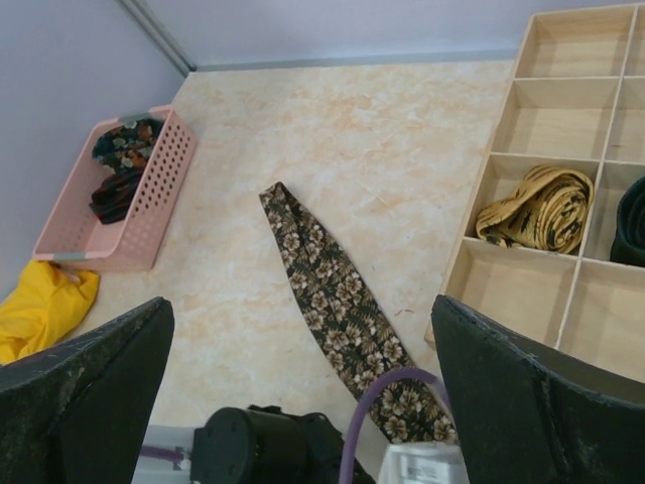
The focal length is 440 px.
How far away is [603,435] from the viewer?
0.064 metres

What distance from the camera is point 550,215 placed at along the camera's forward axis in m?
0.414

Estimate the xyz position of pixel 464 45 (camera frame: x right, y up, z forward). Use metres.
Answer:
(0.210, 0.291, 0.649)

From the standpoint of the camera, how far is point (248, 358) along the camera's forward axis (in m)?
0.551

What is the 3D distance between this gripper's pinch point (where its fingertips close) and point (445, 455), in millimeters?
176

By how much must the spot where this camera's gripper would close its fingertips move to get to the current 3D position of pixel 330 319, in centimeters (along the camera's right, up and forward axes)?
(1.6, -7.1, 37.6)

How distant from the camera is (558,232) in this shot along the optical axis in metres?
0.420

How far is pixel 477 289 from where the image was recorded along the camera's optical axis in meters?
0.471

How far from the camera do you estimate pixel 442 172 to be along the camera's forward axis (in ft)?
1.841

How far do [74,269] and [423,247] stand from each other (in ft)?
1.909

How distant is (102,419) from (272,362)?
0.452 metres

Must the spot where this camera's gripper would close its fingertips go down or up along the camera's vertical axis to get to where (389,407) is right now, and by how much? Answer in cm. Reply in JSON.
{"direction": "down", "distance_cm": 14.9}

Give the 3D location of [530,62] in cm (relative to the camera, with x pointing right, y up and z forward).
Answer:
(26.4, 22.9, 55.6)

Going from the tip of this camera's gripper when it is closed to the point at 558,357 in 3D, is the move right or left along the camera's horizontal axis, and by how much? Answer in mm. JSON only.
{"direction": "right", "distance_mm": 58}

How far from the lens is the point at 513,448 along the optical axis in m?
0.092

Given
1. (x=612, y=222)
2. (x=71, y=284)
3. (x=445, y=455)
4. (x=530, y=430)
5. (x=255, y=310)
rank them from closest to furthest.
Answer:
1. (x=530, y=430)
2. (x=445, y=455)
3. (x=612, y=222)
4. (x=255, y=310)
5. (x=71, y=284)

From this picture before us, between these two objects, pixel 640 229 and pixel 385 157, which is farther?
pixel 385 157

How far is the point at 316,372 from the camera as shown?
19.92 inches

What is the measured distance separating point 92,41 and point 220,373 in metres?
0.669

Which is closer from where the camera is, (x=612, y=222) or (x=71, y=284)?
(x=612, y=222)

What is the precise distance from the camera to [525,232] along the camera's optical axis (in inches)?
17.23

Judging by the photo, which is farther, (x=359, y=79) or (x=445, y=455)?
(x=359, y=79)

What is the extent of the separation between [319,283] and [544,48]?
16.49 inches

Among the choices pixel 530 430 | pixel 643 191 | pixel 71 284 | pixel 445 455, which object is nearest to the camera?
pixel 530 430

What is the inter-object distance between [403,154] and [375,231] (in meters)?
0.120

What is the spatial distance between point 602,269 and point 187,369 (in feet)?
1.623

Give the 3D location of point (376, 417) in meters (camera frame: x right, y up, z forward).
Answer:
(0.055, -0.181, 0.448)
